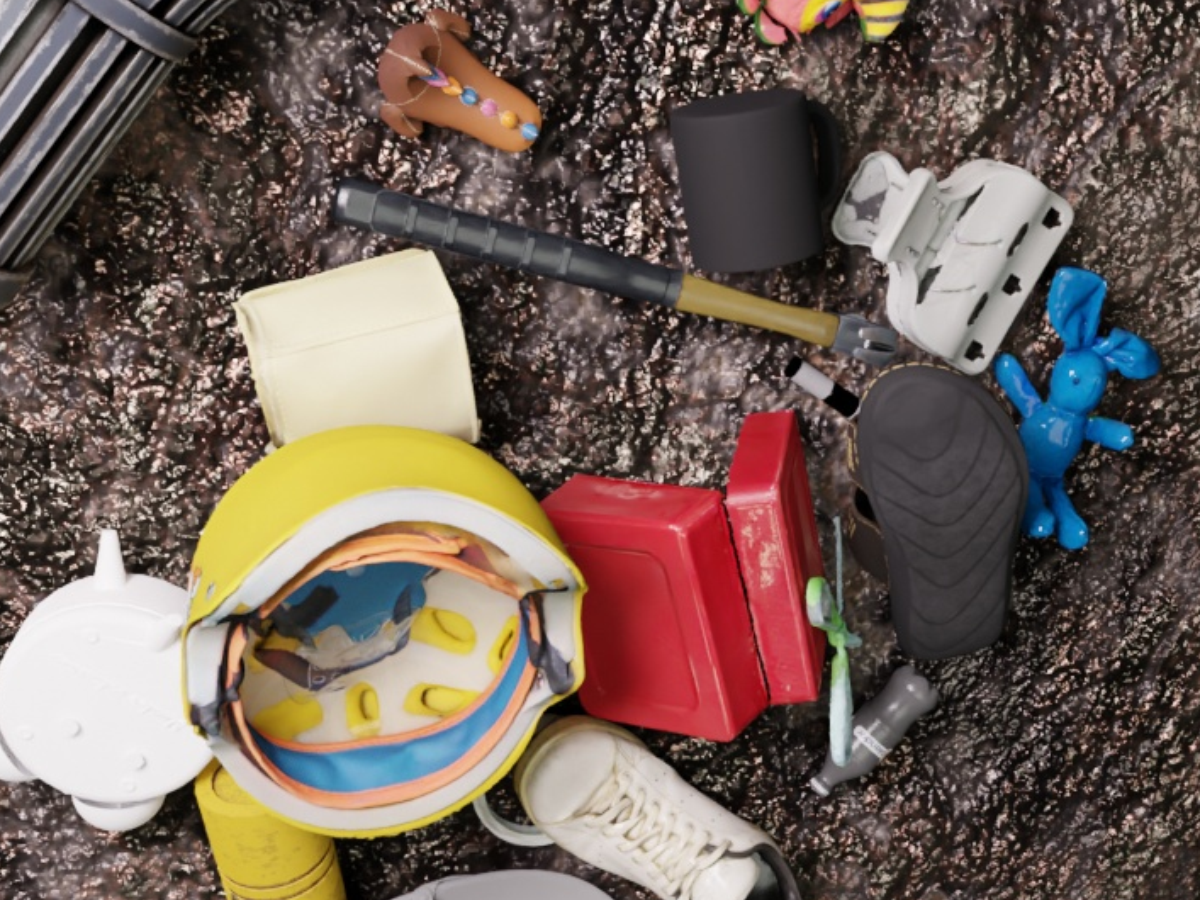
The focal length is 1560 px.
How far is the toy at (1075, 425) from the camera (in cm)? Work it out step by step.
Edge pixels: (1069, 267), (1078, 548)
Physical size across the line of sight ≈ 18.5 cm
Size in pixels = √((1078 − 1069)² + (548 − 267)²) = 281 px
Distance = focal length × physical size ÷ size in pixels = 1560 × 18.5 ÷ 281 = 102.7 cm
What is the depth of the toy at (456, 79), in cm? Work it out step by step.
Edge pixels: (379, 113), (541, 114)
Physical size across the line of sight ≈ 8.5 cm
Size in pixels = √((541 − 379)² + (114 − 113)²) = 162 px
Distance = focal length × physical size ÷ size in pixels = 1560 × 8.5 ÷ 162 = 81.9 cm
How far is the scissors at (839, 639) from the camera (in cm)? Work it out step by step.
Edge pixels: (838, 516), (841, 766)
Physical size across the line of sight ≈ 15.9 cm
Size in pixels = √((841 − 838)² + (766 − 516)²) = 250 px
Distance = focal length × physical size ÷ size in pixels = 1560 × 15.9 ÷ 250 = 99.2 cm
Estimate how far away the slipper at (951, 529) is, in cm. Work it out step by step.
Edge pixels: (909, 363), (986, 646)
Physical size across the line of sight ≈ 18.8 cm
Size in pixels = √((986 − 909)² + (646 − 363)²) = 293 px
Distance = focal length × physical size ÷ size in pixels = 1560 × 18.8 ÷ 293 = 100.1 cm
